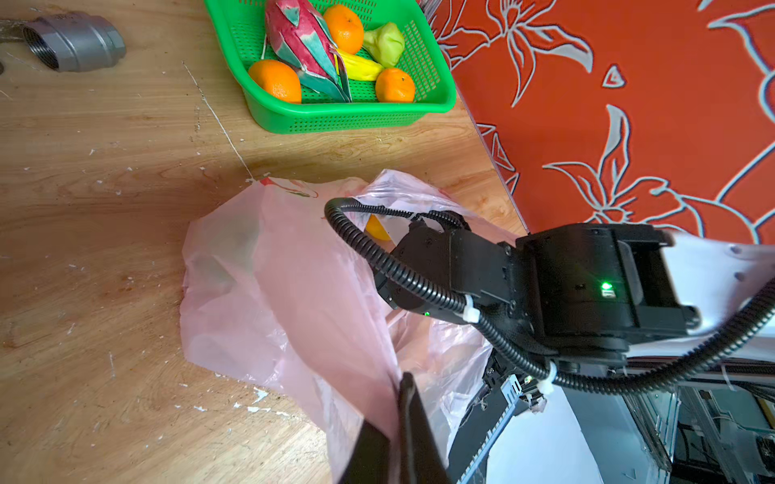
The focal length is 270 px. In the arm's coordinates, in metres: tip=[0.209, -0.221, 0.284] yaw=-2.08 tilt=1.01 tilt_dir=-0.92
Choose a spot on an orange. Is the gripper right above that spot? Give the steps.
Orange: at (270, 73)
Spot straight below the gripper: (392, 387)
Offset right in the picture ≈ -0.063 m
Offset up in the picture ≈ 0.321 m
Picture right, in the arm's axes = (cos(yaw), sin(yaw)) = (cos(-2.08), sin(-2.08)) = (-0.487, -0.873)
Picture up, in the arm's axes = (-sin(yaw), cos(yaw)) = (0.873, -0.487)
Move = offset right × picture right + offset up × picture up = -0.063 × (-0.487, -0.873) + 0.321 × (0.873, -0.487) = (0.311, -0.101) m
Target = tip + move = (0.209, -0.221) + (0.311, -0.101) = (0.520, -0.322) m
Distance to move = √(0.311² + (-0.101)²) = 0.327 m
Lined up (within 0.02 m)? 0.327 ≥ 0.02, so no
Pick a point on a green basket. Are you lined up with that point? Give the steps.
Green basket: at (321, 115)
Spot straight below the gripper: (392, 387)
Offset right in the picture ≈ 0.002 m
Offset up in the picture ≈ 0.271 m
Picture right, in the arm's axes = (cos(yaw), sin(yaw)) = (cos(-2.08), sin(-2.08)) = (-0.487, -0.873)
Picture up, in the arm's axes = (-sin(yaw), cos(yaw)) = (0.873, -0.487)
Move = offset right × picture right + offset up × picture up = 0.002 × (-0.487, -0.873) + 0.271 × (0.873, -0.487) = (0.236, -0.134) m
Target = tip + move = (0.209, -0.221) + (0.236, -0.134) = (0.445, -0.355) m
Distance to move = √(0.236² + (-0.134)²) = 0.271 m
Lined up (within 0.02 m)? 0.271 ≥ 0.02, so no
